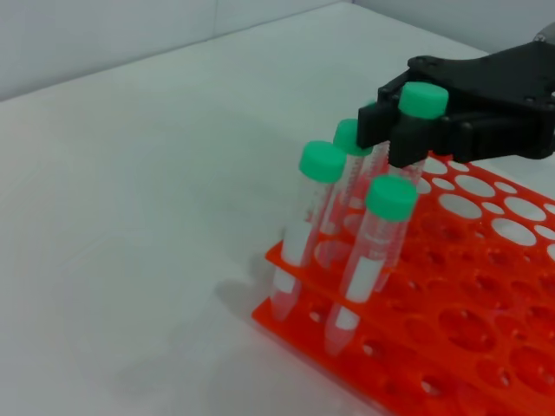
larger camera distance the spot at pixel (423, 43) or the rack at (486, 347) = the spot at pixel (423, 43)
